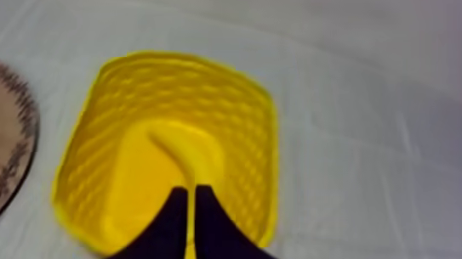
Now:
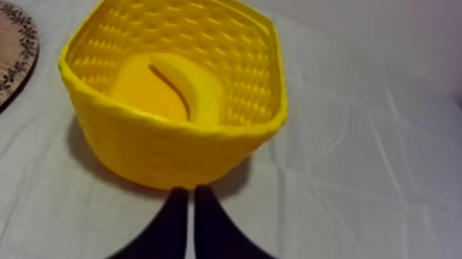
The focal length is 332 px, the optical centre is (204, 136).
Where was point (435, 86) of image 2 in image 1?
[452, 99]
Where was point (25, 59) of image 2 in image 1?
[27, 139]
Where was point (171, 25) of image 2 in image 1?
[167, 92]
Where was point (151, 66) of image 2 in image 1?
[149, 134]
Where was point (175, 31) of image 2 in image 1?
[172, 97]
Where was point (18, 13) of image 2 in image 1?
[14, 77]
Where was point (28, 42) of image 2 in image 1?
[27, 116]
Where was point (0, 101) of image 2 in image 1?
[9, 191]
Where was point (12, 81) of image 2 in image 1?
[17, 166]
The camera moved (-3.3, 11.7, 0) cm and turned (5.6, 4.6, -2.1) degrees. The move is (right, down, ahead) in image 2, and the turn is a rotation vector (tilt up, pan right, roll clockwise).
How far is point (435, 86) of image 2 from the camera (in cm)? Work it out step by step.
Same point in image 1: (452, 99)
Lens distortion: too large to triangulate
Depth ≈ 64.2 cm
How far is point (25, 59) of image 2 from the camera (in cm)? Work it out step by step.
Same point in image 1: (27, 139)
Lens distortion: too large to triangulate
Depth ≈ 33.2 cm
